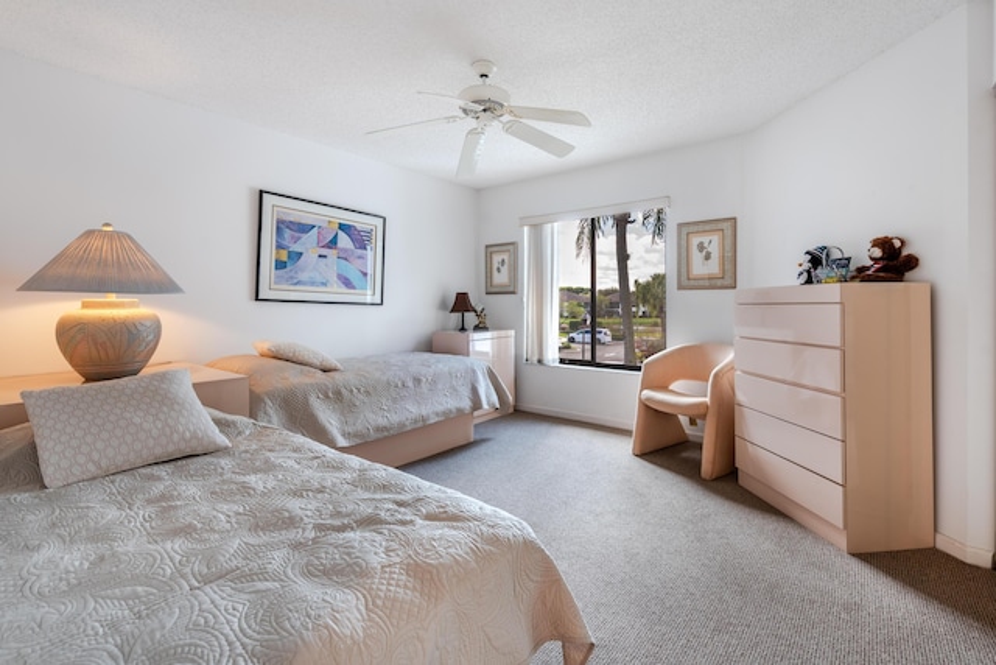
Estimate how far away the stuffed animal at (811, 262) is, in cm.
271.7
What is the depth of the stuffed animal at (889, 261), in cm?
223.8
